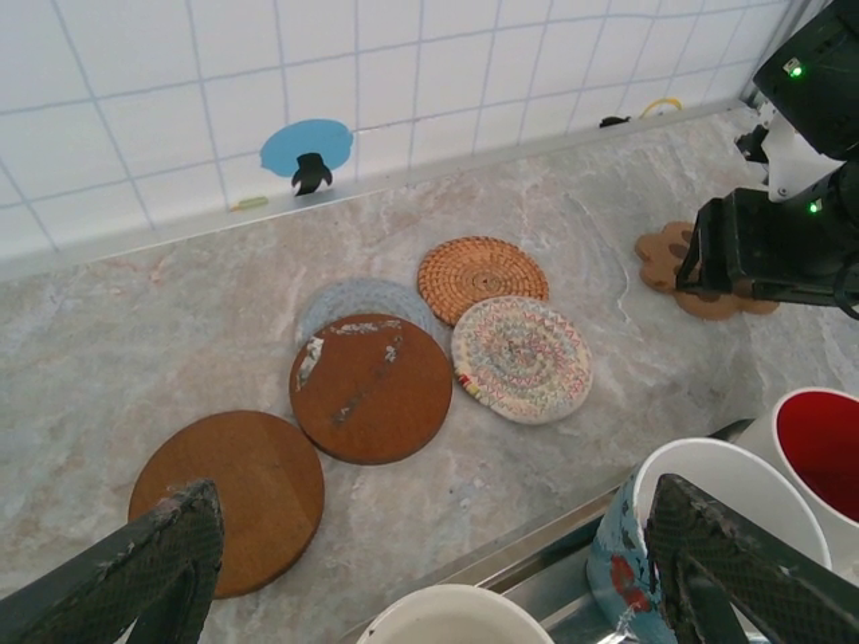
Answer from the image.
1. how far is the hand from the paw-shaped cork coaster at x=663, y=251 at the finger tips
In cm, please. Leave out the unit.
44.6
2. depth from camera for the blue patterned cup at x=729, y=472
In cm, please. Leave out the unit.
24.6
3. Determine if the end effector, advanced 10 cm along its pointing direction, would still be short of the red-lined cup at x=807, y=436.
yes
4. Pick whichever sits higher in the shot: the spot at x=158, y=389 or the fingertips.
the spot at x=158, y=389
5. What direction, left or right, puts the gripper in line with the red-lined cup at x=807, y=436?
right
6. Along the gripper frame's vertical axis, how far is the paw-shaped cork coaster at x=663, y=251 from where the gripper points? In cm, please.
down 8.7
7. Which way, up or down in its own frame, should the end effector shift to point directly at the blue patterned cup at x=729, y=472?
down
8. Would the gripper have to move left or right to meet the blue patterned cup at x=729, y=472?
right
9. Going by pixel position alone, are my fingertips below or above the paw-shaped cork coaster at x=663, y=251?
below
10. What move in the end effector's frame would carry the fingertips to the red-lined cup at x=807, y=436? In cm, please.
right 22.4, then down 12.9, then forward 17.5
